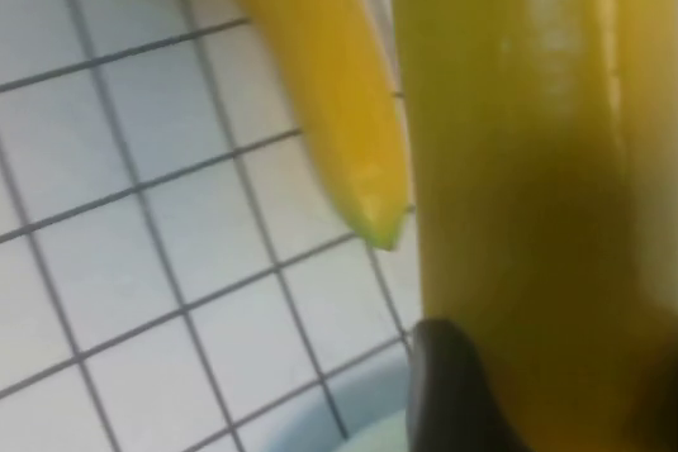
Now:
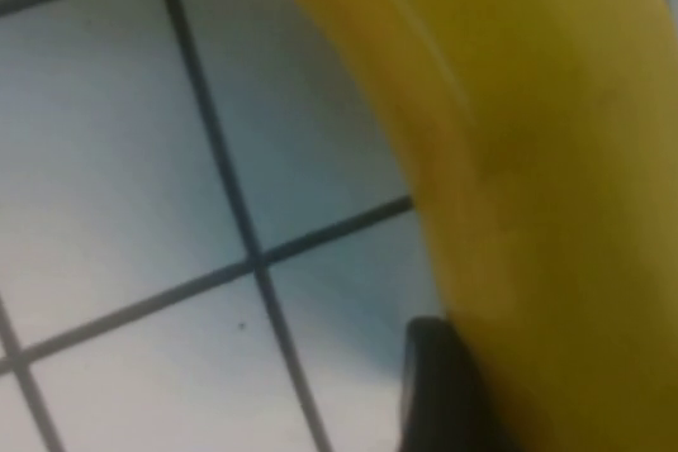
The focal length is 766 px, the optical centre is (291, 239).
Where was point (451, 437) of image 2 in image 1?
on the gripper
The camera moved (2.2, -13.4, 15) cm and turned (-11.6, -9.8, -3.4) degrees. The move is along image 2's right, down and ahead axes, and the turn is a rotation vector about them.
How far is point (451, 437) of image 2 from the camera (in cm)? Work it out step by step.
Match in image 1: it moves with the camera, so can't triangulate
Depth by eye ≈ 8.3 cm
